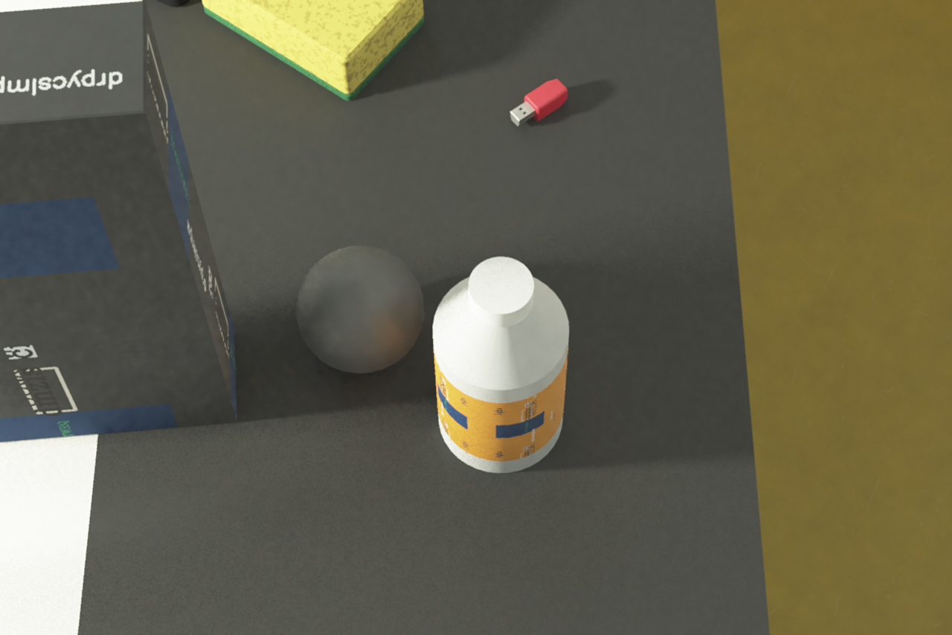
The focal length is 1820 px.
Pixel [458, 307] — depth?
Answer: 859 millimeters
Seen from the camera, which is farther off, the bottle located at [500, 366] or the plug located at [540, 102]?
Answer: the plug
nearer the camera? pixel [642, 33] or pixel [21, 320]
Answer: pixel [21, 320]
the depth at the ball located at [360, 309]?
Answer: 919 millimeters
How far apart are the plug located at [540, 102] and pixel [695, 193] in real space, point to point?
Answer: 102 millimeters
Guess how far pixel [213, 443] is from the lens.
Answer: 953 millimeters
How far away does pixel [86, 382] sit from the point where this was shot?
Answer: 903 millimeters
